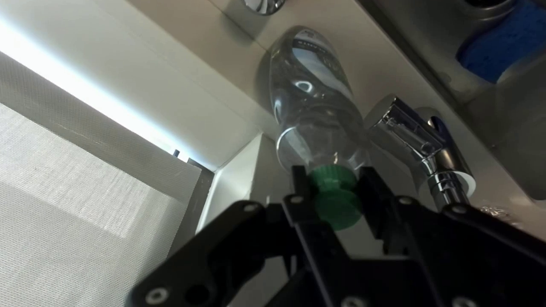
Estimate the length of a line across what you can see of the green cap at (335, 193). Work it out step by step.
Actual span ≈ 3.4 cm
Endpoints: (330, 164), (342, 229)
Span in pixels = √((342 - 330)² + (229 - 164)²) = 66 px
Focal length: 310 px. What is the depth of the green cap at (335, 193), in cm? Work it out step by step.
Distance = focal length · actual span / span in pixels = 310 · 3.4 / 66 = 16.0 cm
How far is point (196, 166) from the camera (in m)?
0.334
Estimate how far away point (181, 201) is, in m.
0.302
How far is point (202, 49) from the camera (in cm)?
26.6
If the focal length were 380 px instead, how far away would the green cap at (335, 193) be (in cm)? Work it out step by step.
Distance = focal length · actual span / span in pixels = 380 · 3.4 / 66 = 19.6 cm
